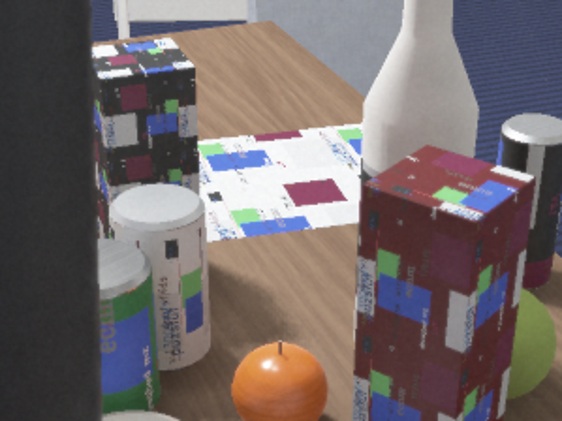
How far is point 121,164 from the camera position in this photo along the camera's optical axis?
823mm

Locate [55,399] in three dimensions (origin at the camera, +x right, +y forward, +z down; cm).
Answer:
(-9.1, 44.2, 7.6)

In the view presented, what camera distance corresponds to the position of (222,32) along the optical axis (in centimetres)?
144.9

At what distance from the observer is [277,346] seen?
0.719 meters

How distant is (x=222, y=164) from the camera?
1.099 meters

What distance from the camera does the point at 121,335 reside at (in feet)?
2.290

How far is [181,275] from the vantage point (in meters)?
0.754

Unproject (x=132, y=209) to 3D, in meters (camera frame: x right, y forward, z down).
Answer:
(-0.100, 0.751, -0.001)

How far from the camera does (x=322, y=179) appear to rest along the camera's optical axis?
1.070 metres

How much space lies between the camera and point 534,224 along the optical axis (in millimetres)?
857
